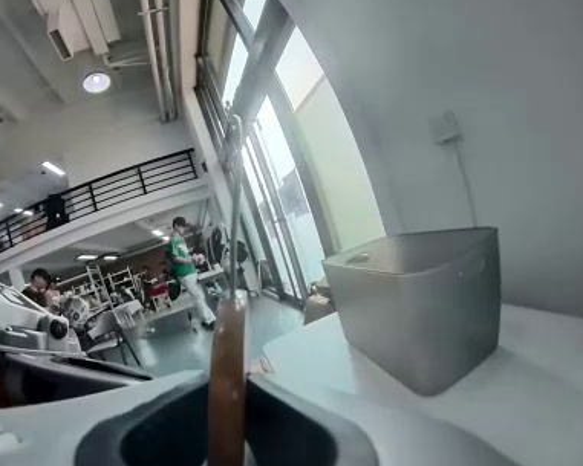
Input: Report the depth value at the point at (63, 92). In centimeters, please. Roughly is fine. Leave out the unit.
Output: 314
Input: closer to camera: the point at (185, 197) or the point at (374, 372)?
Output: point at (374, 372)
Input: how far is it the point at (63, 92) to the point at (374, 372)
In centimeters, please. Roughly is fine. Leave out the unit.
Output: 668
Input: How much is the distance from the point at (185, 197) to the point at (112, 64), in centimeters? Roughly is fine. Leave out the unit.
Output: 315
